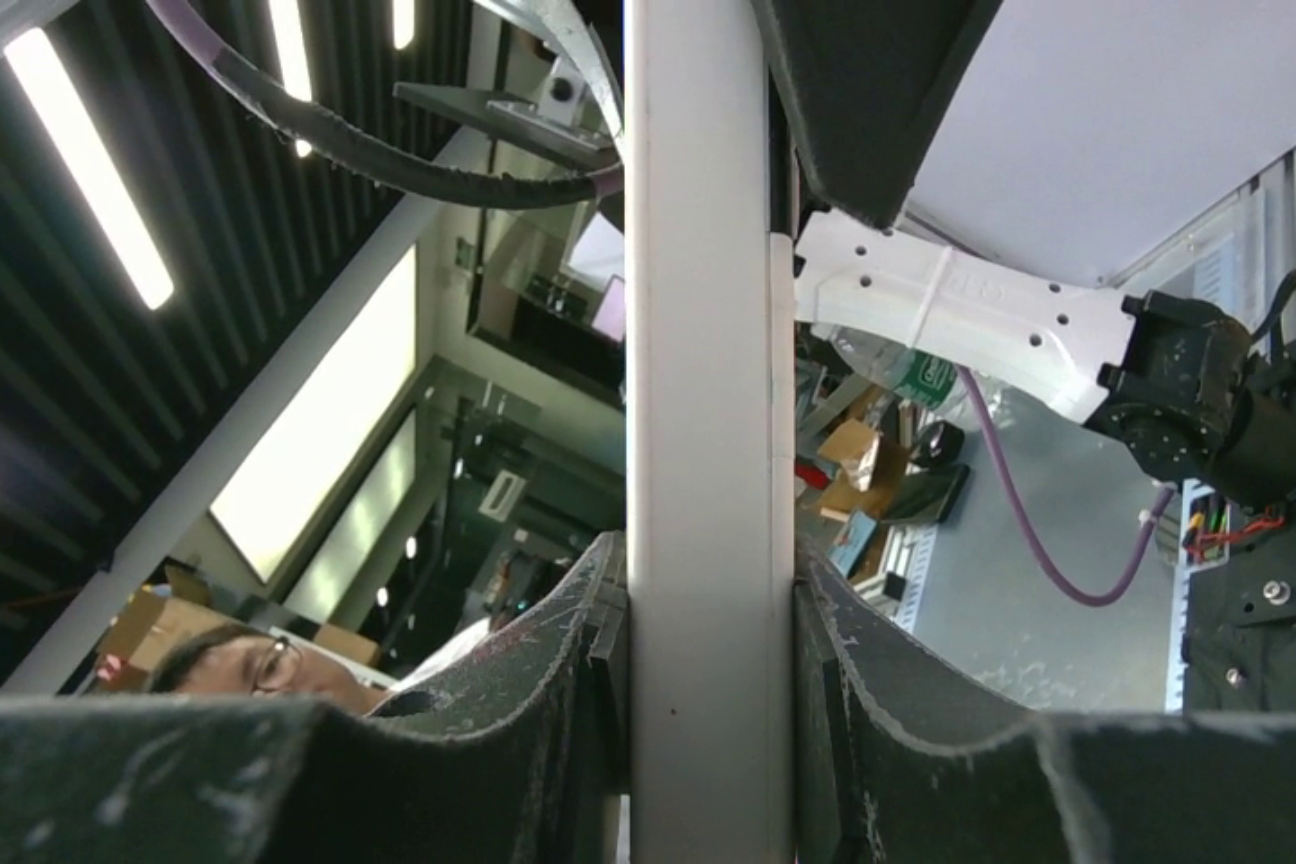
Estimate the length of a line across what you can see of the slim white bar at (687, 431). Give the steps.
True size ~ 2.4 cm
Opposite edges: (629, 432), (791, 430)
Size in the image = sqrt((791 - 629)**2 + (432 - 430)**2) = 162 px
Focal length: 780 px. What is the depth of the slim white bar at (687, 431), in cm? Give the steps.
Distance from the camera = focal length * true size / size in the image = 780 * 2.4 / 162 = 11.6 cm
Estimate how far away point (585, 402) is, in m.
4.85
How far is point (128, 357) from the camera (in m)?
3.15
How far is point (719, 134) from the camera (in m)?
0.12
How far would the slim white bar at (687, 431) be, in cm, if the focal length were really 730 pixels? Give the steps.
Distance from the camera = focal length * true size / size in the image = 730 * 2.4 / 162 = 10.8 cm
